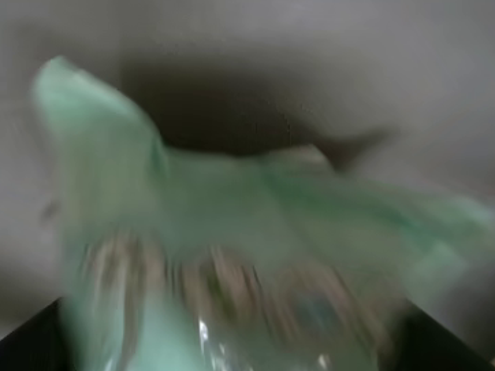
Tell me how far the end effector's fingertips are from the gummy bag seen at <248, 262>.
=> 15 mm
